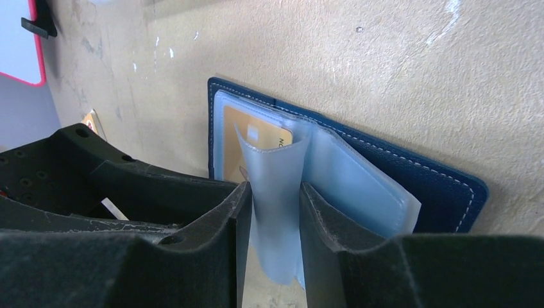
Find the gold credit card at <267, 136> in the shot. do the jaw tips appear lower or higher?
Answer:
lower
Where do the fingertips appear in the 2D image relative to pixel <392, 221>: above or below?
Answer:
above
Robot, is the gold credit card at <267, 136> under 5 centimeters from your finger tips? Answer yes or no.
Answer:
yes
